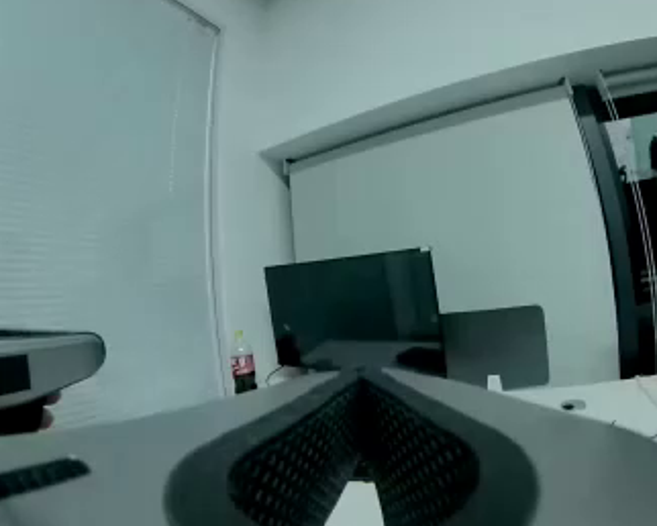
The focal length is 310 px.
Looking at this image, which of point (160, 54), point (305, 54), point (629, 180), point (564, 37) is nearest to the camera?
point (564, 37)

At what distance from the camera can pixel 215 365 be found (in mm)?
1164

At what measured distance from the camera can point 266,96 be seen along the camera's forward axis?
1.44 meters

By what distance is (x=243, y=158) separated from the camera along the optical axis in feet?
4.46

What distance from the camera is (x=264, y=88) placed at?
1.45 metres

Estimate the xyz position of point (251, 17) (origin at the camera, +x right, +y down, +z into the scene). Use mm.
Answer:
(-484, -1411, 1464)

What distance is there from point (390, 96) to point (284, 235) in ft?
2.69

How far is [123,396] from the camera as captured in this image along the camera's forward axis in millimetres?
876

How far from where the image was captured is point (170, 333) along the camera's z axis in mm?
1043

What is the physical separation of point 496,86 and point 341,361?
111.2 cm

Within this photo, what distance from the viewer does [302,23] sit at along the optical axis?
1.33 meters

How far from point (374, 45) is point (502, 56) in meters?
0.54

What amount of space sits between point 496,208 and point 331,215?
0.71 metres

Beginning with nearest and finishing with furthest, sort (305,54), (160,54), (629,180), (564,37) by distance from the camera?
(564,37) < (629,180) < (160,54) < (305,54)

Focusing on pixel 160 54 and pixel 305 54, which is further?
pixel 305 54

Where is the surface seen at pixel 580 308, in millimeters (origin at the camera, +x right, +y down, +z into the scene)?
(826, 176, 839)

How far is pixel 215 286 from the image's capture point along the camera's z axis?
1.20m

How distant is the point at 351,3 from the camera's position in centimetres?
116.3

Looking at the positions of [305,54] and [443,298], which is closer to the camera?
[443,298]

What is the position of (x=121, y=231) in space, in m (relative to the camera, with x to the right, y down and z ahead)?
(-0.689, -0.089, 0.939)

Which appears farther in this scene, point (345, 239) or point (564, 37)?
point (345, 239)

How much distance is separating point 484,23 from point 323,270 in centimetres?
107.2

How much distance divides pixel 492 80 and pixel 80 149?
1.42 meters
